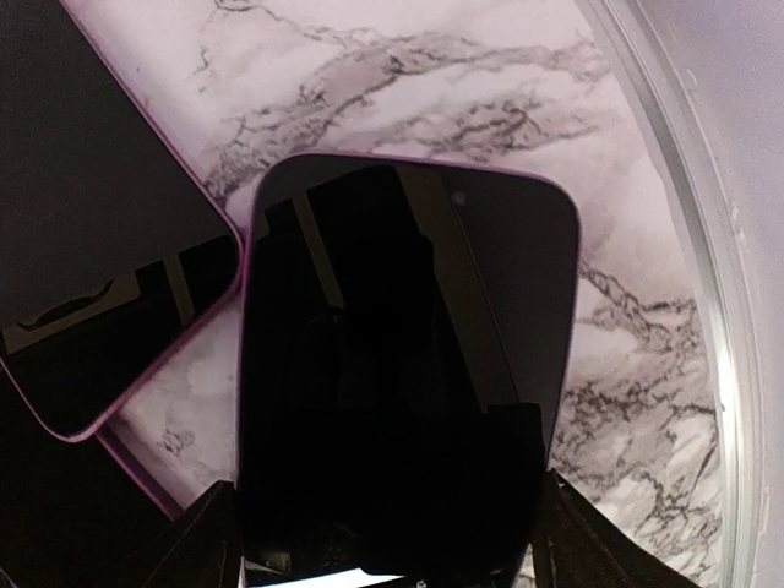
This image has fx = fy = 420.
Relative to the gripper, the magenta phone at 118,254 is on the left.
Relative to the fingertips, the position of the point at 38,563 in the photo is lower.
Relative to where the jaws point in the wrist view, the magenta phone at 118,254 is 0.06 meters up.
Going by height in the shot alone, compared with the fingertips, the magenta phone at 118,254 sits higher.
